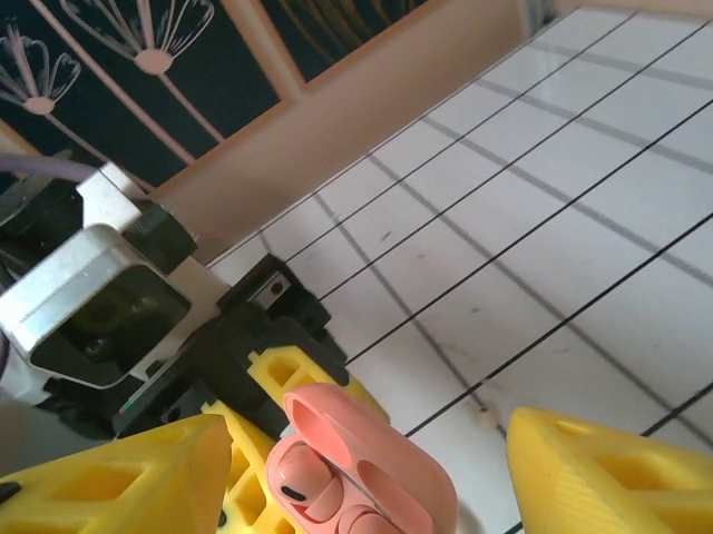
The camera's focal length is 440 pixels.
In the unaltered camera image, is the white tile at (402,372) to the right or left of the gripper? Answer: right
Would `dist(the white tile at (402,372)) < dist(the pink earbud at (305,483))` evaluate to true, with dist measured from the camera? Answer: no
